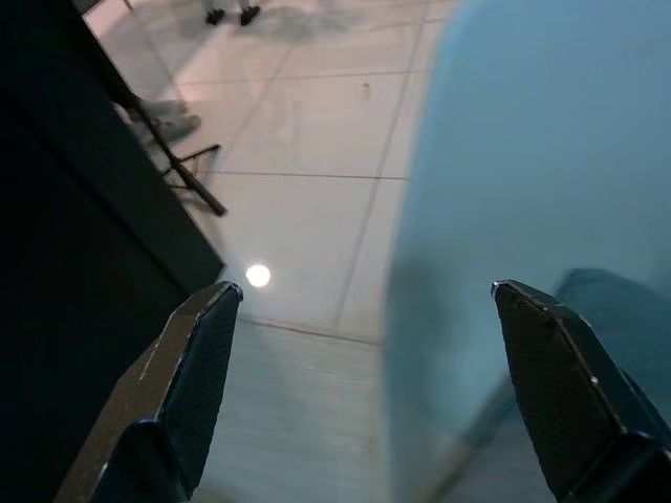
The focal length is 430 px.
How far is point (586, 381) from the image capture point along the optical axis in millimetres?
71

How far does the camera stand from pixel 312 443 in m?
0.84

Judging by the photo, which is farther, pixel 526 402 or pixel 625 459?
pixel 526 402

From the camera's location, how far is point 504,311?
0.10m

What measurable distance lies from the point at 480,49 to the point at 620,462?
291mm

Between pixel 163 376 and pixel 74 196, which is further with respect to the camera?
pixel 74 196

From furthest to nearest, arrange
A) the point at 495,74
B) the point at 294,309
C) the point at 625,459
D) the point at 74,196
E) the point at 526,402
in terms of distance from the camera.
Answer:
the point at 294,309 → the point at 74,196 → the point at 495,74 → the point at 526,402 → the point at 625,459

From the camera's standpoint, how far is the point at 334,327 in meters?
0.96

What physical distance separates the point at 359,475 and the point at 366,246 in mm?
512

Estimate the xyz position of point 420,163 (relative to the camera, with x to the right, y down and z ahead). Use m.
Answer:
(0.064, -0.067, 0.334)

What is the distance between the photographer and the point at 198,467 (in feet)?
0.25

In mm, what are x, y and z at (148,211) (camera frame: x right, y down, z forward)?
(-391, -81, 877)

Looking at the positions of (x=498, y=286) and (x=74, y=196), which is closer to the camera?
(x=498, y=286)

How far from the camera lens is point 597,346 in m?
0.07

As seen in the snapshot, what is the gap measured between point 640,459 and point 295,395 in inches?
34.73

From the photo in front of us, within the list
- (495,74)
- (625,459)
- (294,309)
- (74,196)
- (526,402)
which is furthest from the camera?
(294,309)

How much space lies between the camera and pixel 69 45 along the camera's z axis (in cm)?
80.6

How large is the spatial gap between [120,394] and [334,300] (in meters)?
0.94

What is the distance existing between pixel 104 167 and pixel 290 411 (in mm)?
606

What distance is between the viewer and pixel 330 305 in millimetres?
998

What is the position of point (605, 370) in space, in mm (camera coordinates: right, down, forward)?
(44, 20, 70)

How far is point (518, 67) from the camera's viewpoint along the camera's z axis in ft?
0.99
